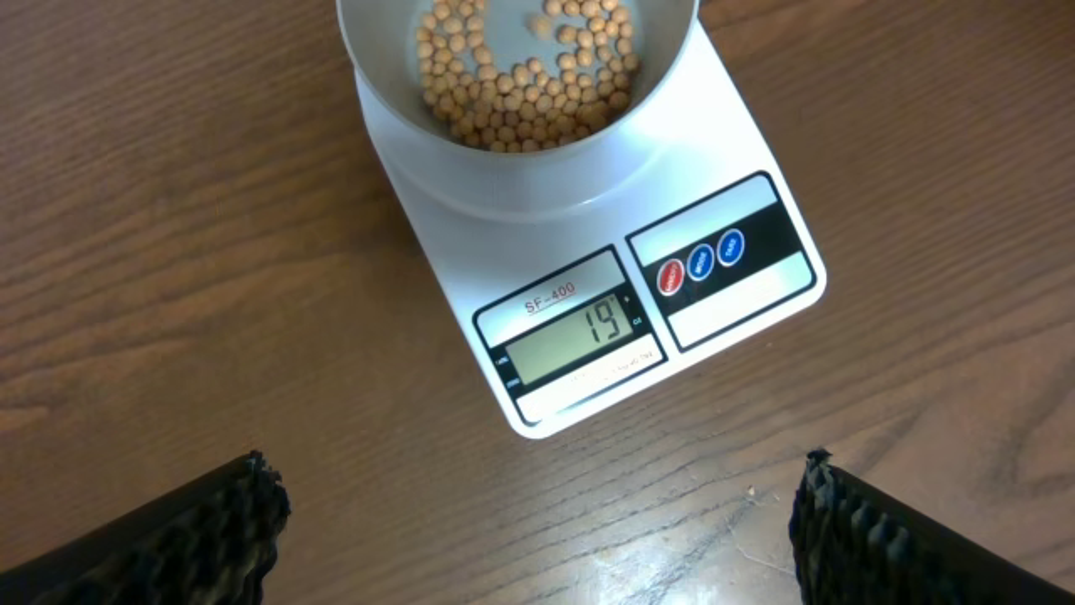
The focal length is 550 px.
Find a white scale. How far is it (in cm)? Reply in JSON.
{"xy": [607, 286], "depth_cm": 23.2}
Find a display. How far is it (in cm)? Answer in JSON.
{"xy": [595, 326], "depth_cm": 23.3}
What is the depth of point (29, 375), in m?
0.26
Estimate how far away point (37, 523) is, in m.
0.25
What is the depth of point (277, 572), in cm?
24.5
